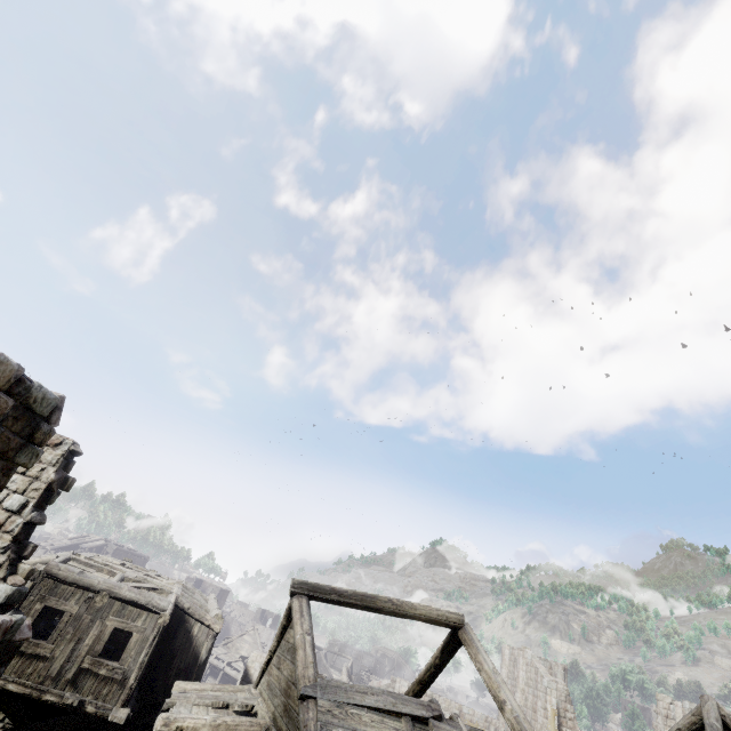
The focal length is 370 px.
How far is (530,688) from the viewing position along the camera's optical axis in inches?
1202

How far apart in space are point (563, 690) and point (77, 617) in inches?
1323

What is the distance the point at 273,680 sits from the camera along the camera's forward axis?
962 centimetres

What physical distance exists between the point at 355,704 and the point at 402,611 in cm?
366

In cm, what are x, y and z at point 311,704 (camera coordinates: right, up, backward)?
(-97, -608, -657)

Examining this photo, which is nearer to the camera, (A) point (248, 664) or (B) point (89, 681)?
(B) point (89, 681)

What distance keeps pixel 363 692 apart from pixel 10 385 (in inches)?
327

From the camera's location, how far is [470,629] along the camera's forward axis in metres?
10.2

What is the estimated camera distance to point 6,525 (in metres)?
8.97

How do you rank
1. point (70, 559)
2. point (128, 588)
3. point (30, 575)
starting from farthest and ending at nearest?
point (70, 559)
point (128, 588)
point (30, 575)

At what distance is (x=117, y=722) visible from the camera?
1138cm

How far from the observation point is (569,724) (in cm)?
2691

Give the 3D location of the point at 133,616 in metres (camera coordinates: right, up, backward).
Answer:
(-8.38, -9.04, -13.18)

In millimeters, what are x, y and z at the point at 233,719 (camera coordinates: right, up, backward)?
(-2992, -8017, -8289)

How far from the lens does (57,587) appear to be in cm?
1273

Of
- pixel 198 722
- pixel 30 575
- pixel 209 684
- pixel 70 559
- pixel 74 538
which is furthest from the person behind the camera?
pixel 74 538

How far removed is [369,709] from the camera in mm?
6844

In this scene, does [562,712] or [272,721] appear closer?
[272,721]

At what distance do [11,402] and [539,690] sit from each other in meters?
39.3

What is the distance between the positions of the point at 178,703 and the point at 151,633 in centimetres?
472

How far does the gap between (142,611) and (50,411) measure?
35.2ft

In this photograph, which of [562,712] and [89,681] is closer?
[89,681]

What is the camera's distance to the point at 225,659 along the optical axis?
41750mm
